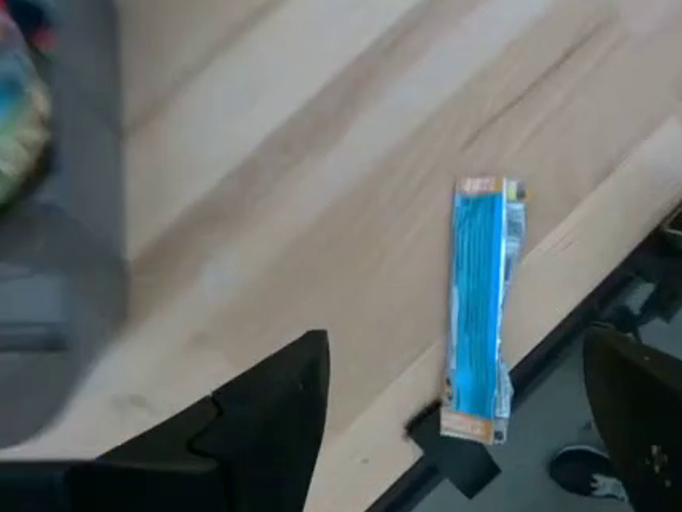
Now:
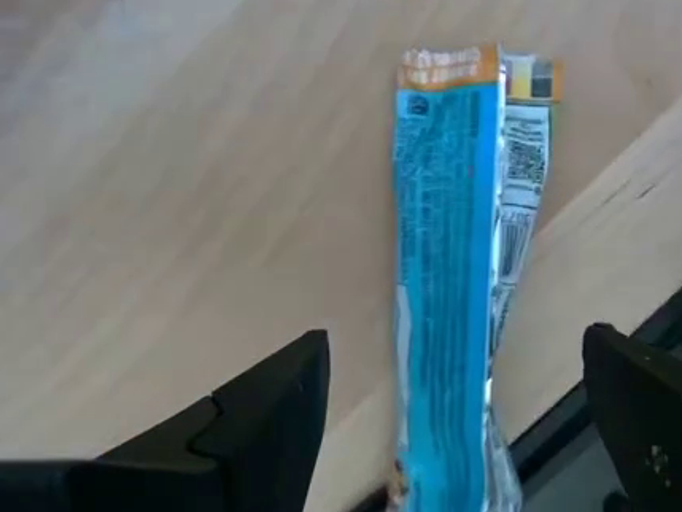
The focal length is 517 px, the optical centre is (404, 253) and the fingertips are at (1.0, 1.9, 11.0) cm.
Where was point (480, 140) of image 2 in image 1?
[495, 218]
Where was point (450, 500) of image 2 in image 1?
[477, 395]
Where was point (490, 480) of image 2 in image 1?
[498, 381]
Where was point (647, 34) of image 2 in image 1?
[567, 171]
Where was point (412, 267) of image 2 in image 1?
[461, 275]
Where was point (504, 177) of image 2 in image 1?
[505, 235]
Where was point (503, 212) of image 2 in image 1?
[505, 251]
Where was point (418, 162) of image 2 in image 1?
[465, 227]
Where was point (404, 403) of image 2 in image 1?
[454, 345]
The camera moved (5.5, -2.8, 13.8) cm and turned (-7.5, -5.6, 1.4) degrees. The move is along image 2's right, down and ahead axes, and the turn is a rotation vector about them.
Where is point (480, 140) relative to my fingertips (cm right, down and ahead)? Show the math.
Match in image 1: (495, 218)
Lens distortion: small
With the camera's turn undone = (495, 218) rotated by (7.5, 5.6, -1.4) degrees = (549, 144)
Parallax in x = 549 - 480 = 69 px
Pixels from centre = 549 - 404 = 145 px
Depth = (focal length · move right - pixels from centre · move ahead) / parallax = (517 · 5.5 - 145 · 13.8) / 69 = (2843.5 - 2001) / 69 = 842.5 / 69 = 12.2 cm
Right of the camera = (x - centre x) · depth / focal length = (480 - 404) · 12.2 / 517 = 1.8 cm
Down from the camera = (y - centre y) · depth / focal length = (140 - 253) · 12.2 / 517 = -2.7 cm
From the fingertips = (right, down, depth) - fingertips = (1.8, -2.7, 12.2) - (1.0, 1.9, 11.0) = (0.8, -4.6, 1.2) cm
Between the fingers? no
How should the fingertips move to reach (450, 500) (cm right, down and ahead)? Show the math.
Match in image 1: (477, 395)
Lens distortion: small
With the camera's turn undone = (477, 395) rotated by (7.5, 5.6, -1.4) degrees = (529, 324)
Parallax in y = 324 - 500 = -176 px
Pixels from centre = 324 - 253 = 71 px
Depth = (focal length · move down - pixels from centre · move ahead) / parallax = (517 · (-2.8) - 71 · 13.8) / (-176) = (-1447.6 - 979.8) / (-176) = -2427.4 / (-176) = 13.8 cm
Right of the camera = (x - centre x) · depth / focal length = (450 - 404) · 13.8 / 517 = 1.2 cm
Down from the camera = (y - centre y) · depth / focal length = (500 - 253) · 13.8 / 517 = 6.6 cm
From the fingertips = (right, down, depth) - fingertips = (1.2, 6.6, 13.8) - (1.0, 1.9, 11.0) = (0.2, 4.7, 2.8) cm
Between the fingers? no
